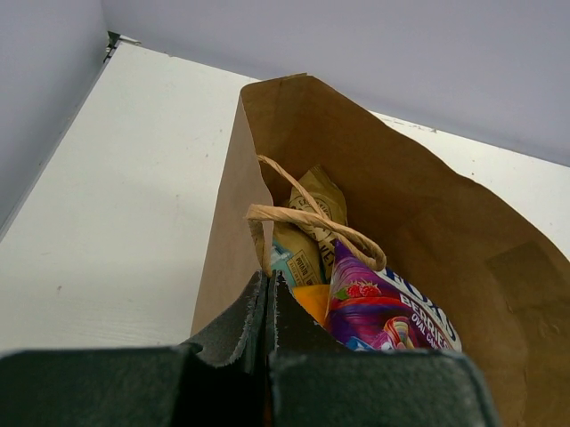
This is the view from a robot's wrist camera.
The image puts pixel [59, 334] at a depth of 37.0 centimeters.
Seen from the camera, pixel [39, 26] lies at a depth of 45.7 centimeters.
Along the camera's viewing axis, pixel [70, 42] is 53.4 centimeters out.
Pixel [247, 186] appears at a camera distance of 17.5 centimeters.
